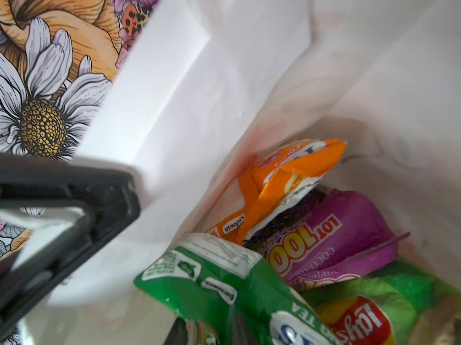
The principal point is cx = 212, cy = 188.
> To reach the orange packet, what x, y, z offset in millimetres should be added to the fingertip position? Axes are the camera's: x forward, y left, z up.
(38, -47, 66)
